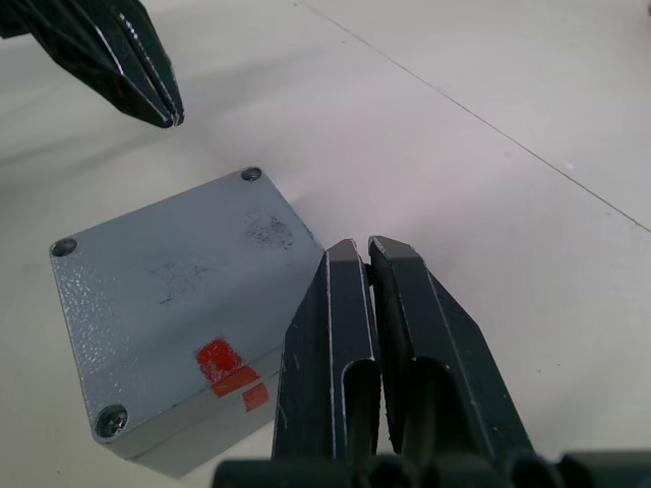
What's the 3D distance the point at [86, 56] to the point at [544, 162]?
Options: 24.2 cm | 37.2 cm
24.2 cm
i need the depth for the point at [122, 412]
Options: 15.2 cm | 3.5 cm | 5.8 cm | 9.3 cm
9.3 cm
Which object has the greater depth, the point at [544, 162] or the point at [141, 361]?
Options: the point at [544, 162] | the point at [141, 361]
the point at [544, 162]
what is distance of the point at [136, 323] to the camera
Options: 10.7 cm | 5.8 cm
10.7 cm
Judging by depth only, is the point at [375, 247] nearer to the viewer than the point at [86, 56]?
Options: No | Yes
Yes
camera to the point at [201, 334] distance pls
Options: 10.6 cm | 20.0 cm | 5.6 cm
10.6 cm
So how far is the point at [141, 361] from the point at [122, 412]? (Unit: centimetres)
1.2 cm
